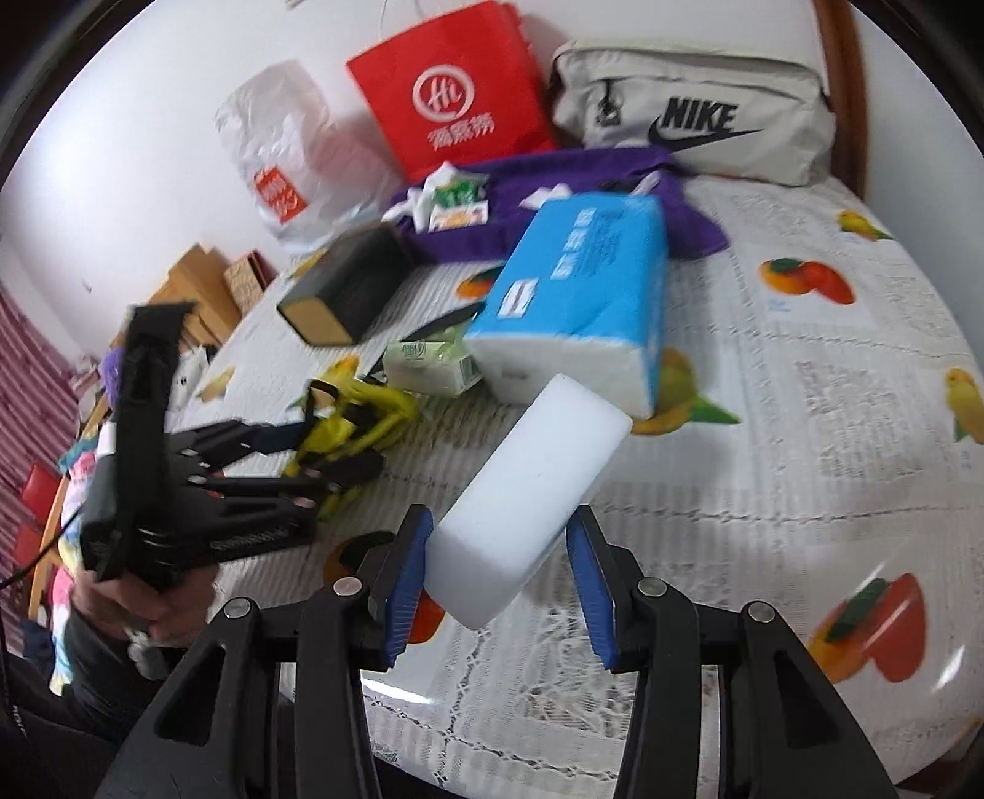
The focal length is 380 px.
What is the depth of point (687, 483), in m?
0.158
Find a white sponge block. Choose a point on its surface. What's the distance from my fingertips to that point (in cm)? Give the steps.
Where the fingertips would meet: pixel (503, 522), depth ≈ 12.9 cm
White sponge block: pixel (503, 525), depth ≈ 10.2 cm
Forward = object depth - fingertip depth = 10.2 - 12.9 = -2.7 cm
Right of the fingertips ≈ 0.0 cm
Down from the fingertips ≈ -0.7 cm
Distance = √(forward² + right² + down²) = √((-2.7)² + 0.0² + (-0.7)²) = 2.8 cm
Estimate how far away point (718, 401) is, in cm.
17.6
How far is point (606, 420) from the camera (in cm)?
10.9
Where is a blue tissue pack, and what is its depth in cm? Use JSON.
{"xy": [575, 300], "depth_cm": 16.7}
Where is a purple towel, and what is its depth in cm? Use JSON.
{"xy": [606, 168], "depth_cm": 36.8}
